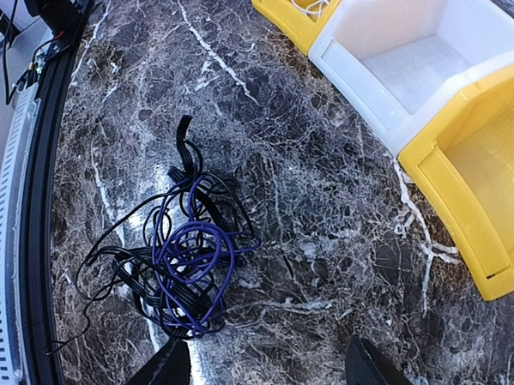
(1) Imagine wiping the image blank with a sideways stroke beginning at the right border. Does the yellow bin located at (477,160) vanish ahead of the centre point?
Solution: yes
(2) Would the left arm have the shorter reach to the yellow bin located at (477,160), if arms stood at the photo's left and right edges?
Solution: no
